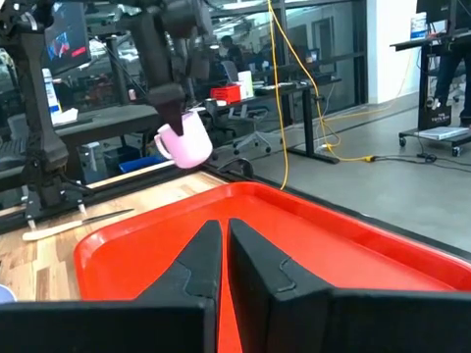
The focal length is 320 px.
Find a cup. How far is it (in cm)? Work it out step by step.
Position in the image: (185, 139)
Edge pixels: (162, 153), (206, 131)
Span in the image = sqrt((206 - 162)**2 + (153 - 131)**2) = 49 px
Physical span ~ 9.6 cm
Depth = focal length * physical span / span in the image = 320 * 9.6 / 49 = 62.7 cm
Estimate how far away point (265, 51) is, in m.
4.148
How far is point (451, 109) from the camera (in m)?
3.514
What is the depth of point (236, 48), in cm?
415.7
